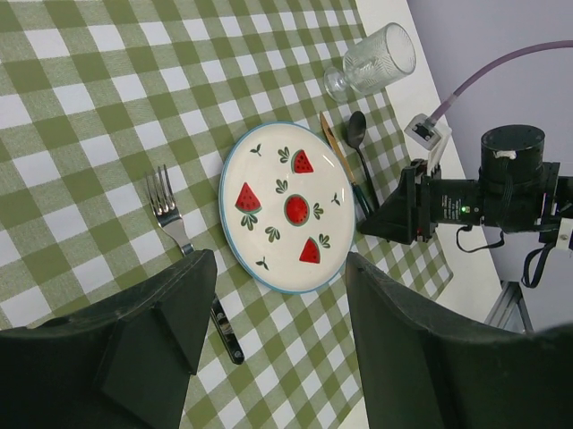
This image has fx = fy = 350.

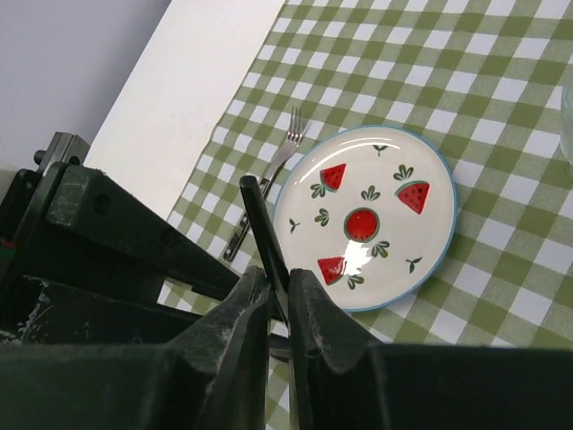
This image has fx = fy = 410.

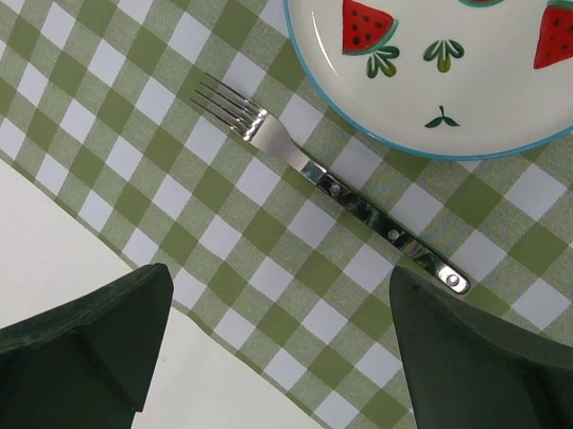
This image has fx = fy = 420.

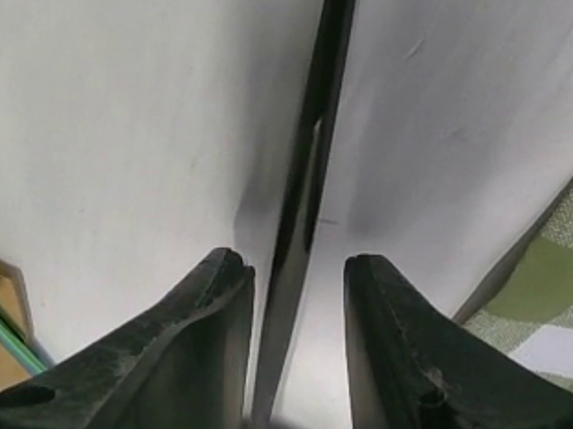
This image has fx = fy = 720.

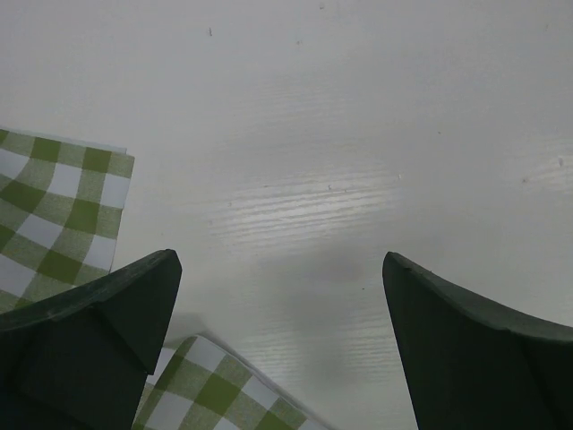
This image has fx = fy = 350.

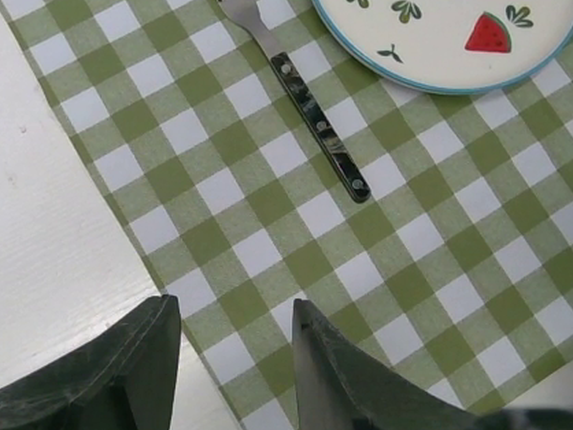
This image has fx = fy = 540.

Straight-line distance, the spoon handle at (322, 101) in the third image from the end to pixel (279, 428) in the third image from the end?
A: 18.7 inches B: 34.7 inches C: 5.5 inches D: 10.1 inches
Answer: C
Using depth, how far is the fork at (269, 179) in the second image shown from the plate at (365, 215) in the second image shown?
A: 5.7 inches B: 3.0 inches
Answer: A
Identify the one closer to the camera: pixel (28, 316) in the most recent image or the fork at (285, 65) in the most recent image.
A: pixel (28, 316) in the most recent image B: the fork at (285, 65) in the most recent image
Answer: A
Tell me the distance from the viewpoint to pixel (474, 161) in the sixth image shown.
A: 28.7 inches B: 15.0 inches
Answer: B
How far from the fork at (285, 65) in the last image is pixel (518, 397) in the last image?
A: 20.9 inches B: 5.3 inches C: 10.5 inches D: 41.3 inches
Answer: C
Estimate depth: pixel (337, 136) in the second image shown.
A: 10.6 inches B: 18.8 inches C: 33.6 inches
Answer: B
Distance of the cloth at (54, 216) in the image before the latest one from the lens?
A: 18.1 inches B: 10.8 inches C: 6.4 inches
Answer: B
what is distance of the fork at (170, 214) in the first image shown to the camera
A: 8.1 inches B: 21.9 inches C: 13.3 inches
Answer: C
